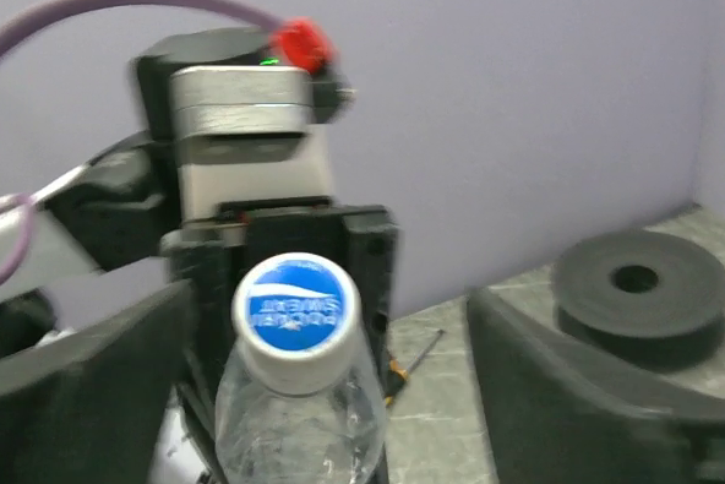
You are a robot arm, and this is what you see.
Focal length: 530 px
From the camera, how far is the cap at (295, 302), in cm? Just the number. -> 13.2
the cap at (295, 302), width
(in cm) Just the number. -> 3.1
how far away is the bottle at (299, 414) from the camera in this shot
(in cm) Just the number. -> 14.8
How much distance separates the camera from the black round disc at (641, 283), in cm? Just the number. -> 67.1
